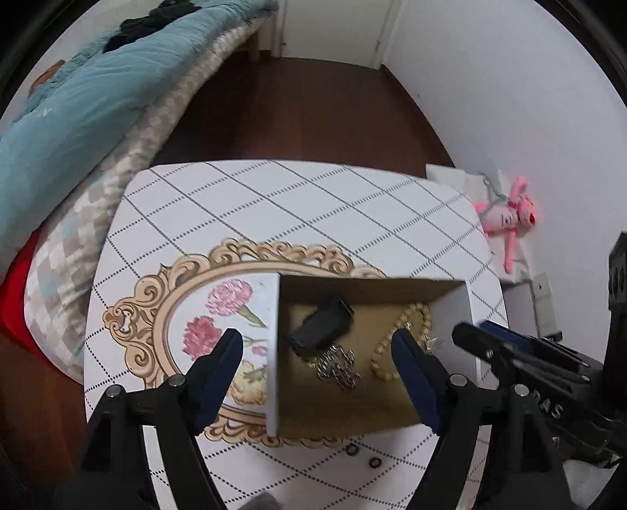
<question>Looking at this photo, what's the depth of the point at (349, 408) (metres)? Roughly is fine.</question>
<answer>0.20 m.</answer>
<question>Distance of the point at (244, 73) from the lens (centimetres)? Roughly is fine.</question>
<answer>120 cm.</answer>
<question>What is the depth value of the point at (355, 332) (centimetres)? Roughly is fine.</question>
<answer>23 cm.</answer>
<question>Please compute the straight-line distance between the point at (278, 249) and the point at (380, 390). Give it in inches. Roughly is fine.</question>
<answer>7 in.</answer>
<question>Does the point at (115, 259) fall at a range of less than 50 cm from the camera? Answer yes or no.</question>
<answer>Yes.</answer>
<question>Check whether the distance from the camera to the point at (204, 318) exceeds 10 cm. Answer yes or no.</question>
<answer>Yes.</answer>
